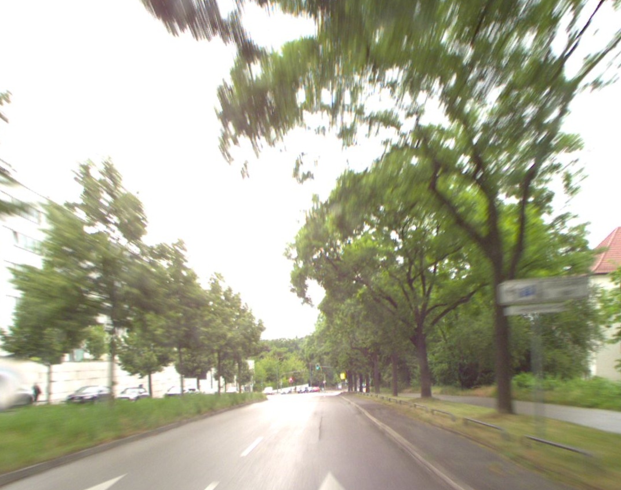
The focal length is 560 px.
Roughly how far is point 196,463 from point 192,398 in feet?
53.2

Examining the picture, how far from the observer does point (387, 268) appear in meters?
28.2

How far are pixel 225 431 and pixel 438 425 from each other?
19.3 ft

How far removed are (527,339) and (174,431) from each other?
2187cm

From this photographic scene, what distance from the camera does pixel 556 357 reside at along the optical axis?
30.3 m

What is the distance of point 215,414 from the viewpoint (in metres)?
23.1

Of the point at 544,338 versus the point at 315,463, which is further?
the point at 544,338

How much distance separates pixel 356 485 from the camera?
7.17 meters

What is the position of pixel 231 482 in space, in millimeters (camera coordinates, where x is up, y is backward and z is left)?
(-3263, -7428, 1123)

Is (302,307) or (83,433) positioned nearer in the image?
(83,433)

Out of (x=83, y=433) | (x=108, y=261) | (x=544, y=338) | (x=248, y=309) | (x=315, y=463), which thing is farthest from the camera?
(x=248, y=309)

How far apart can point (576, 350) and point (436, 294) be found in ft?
32.1

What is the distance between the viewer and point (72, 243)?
15389 millimetres

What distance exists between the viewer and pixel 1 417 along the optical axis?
460 inches

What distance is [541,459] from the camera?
8.05m

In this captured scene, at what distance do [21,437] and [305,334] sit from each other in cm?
5073

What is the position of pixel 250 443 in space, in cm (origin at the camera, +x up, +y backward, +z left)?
(-430, -1181, 135)

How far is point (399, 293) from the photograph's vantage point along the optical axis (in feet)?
91.6

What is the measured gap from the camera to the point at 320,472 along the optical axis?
8.27 metres

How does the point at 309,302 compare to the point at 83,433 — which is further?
the point at 309,302

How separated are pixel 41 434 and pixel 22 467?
5.64ft

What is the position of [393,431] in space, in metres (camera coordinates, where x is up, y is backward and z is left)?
(-4.52, -13.34, -2.07)

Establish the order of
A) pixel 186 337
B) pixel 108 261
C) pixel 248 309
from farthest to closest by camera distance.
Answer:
pixel 248 309 → pixel 186 337 → pixel 108 261
